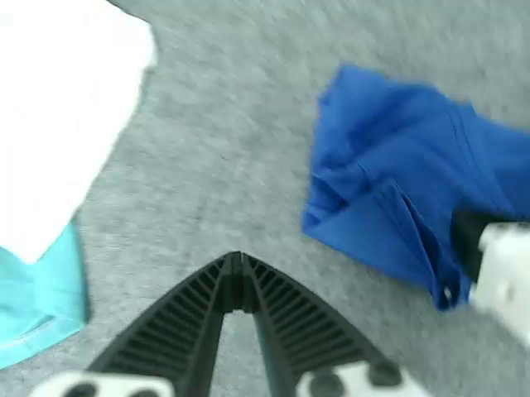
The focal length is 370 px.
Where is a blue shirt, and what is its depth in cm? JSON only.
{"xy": [397, 190], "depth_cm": 26.1}
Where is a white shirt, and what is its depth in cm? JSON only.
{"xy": [58, 107], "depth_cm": 27.3}
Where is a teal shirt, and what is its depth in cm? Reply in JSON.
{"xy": [33, 298], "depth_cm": 27.0}
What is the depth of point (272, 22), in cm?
29.0
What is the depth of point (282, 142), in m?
0.288
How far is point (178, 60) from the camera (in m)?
0.286
